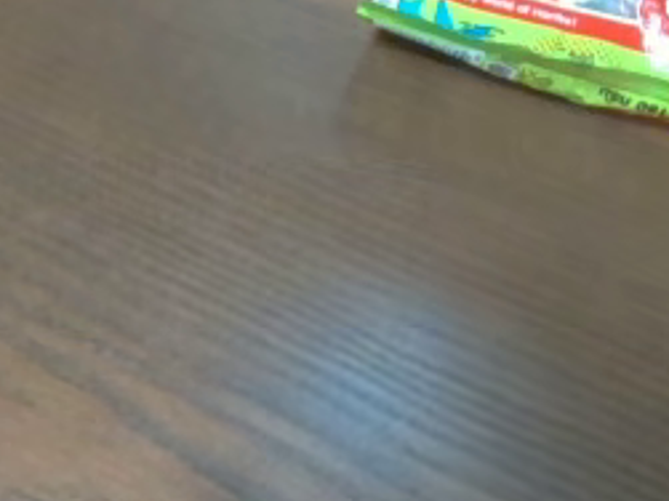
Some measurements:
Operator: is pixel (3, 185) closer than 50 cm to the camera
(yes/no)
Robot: yes
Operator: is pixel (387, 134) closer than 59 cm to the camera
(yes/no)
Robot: yes
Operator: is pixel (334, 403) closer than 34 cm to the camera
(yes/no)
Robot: yes
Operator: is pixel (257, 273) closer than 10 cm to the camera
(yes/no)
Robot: no
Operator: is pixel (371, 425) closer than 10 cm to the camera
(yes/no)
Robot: no
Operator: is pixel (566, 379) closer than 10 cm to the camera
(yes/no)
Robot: no
